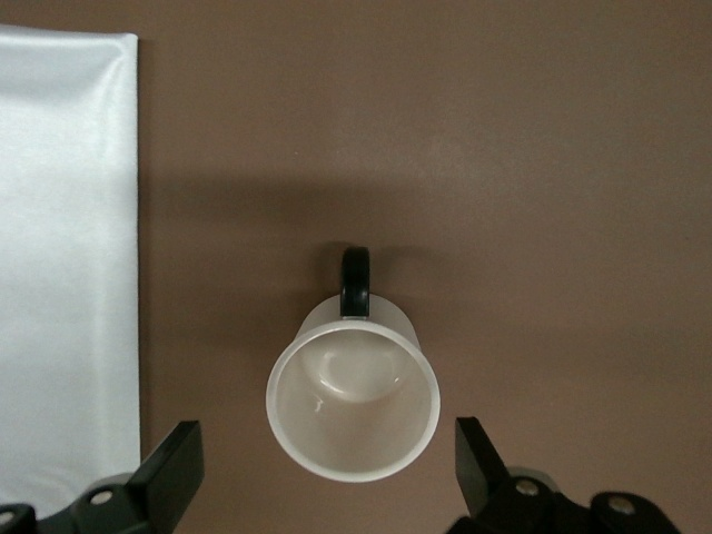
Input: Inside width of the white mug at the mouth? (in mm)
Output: 90mm
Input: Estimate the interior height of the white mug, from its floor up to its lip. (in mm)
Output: 81mm
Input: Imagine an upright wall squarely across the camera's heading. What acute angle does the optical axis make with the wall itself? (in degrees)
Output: 11°
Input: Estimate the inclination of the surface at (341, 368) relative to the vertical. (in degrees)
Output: 86°
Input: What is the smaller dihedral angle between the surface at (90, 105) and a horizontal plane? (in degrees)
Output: 0°
